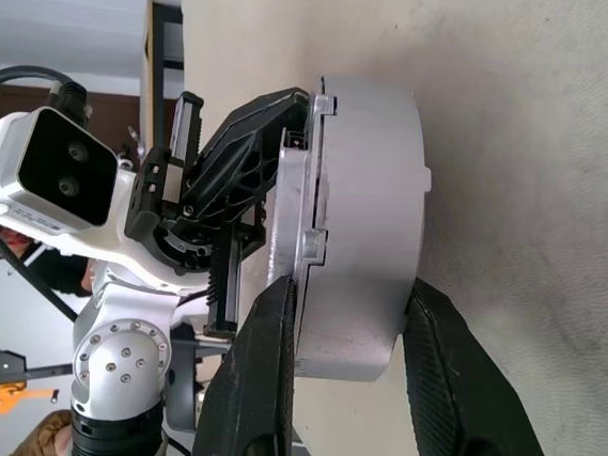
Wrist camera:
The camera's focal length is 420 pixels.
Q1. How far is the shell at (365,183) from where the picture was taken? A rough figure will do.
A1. Its depth is about 9 centimeters.

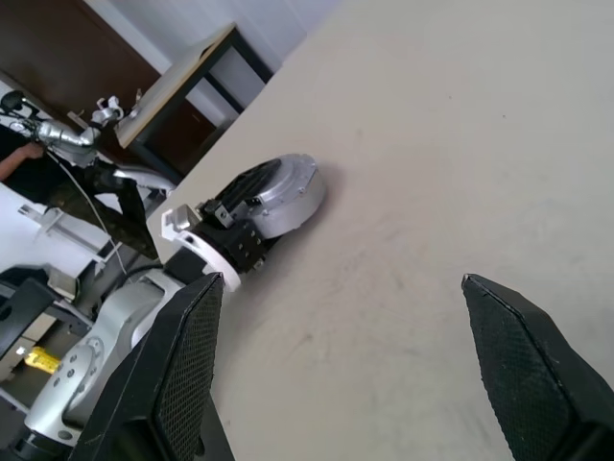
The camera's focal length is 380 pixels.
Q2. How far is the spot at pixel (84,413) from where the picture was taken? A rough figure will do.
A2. Its depth is about 24 centimeters.

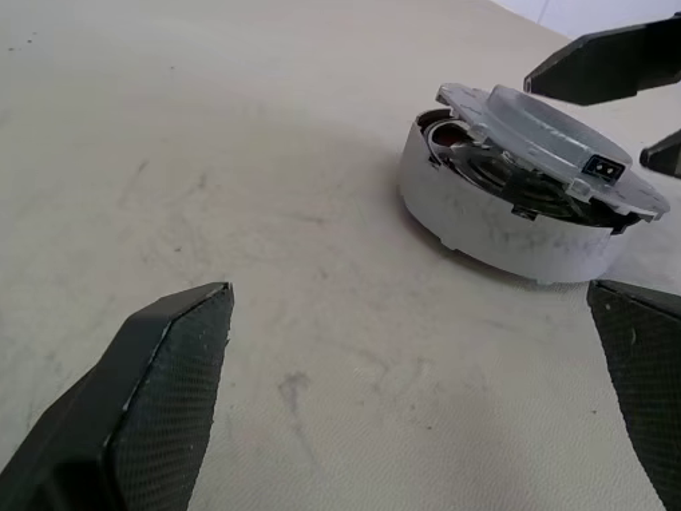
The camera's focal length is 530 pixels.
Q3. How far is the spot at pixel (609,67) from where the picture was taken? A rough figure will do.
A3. Its depth is about 21 centimeters.

